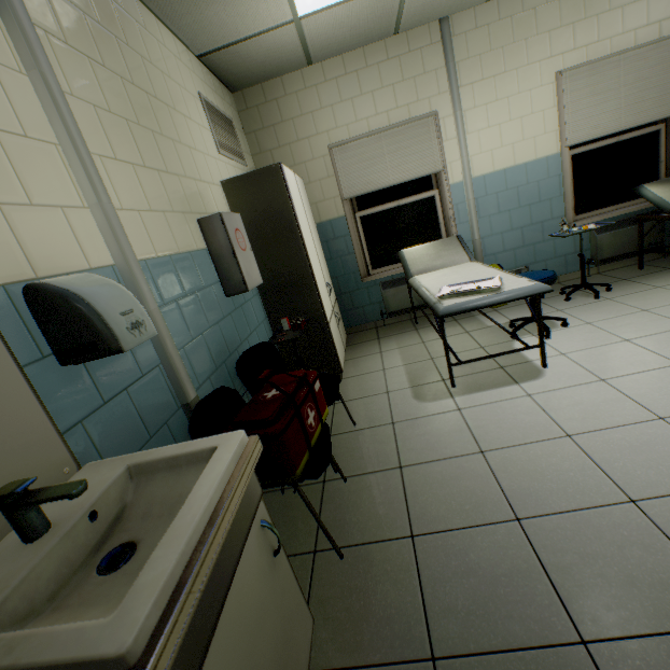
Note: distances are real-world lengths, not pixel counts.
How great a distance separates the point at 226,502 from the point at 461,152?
462 centimetres

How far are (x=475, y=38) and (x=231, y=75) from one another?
2.75 m

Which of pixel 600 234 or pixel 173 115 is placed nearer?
pixel 173 115

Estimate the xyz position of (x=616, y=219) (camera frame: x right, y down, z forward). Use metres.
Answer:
(3.58, -1.47, 4.35)

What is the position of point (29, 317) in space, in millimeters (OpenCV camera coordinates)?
(-999, -58, 1138)

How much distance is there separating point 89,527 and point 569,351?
3311 millimetres

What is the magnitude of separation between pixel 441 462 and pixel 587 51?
483 centimetres

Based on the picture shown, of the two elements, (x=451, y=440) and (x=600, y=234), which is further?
(x=600, y=234)

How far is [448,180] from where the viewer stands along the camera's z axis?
170 inches

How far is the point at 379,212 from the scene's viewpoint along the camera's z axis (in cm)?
463

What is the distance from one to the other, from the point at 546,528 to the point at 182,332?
206cm

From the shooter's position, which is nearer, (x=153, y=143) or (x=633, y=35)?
(x=153, y=143)

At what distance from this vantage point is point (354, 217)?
463 centimetres

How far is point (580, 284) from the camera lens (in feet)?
13.0

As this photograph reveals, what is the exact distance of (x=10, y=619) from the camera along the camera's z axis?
0.70 metres

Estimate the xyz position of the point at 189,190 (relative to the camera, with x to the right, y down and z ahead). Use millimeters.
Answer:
(-1040, -1032, 2474)

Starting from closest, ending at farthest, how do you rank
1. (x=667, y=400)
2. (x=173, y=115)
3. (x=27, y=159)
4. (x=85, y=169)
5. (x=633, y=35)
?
(x=27, y=159)
(x=85, y=169)
(x=667, y=400)
(x=173, y=115)
(x=633, y=35)

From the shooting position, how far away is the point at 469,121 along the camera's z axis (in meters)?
4.12

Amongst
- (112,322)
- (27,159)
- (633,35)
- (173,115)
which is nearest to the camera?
(112,322)

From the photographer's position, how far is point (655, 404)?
6.74ft

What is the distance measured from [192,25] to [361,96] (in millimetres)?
1996

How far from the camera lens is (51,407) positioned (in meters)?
1.13

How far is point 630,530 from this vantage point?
1.42 metres
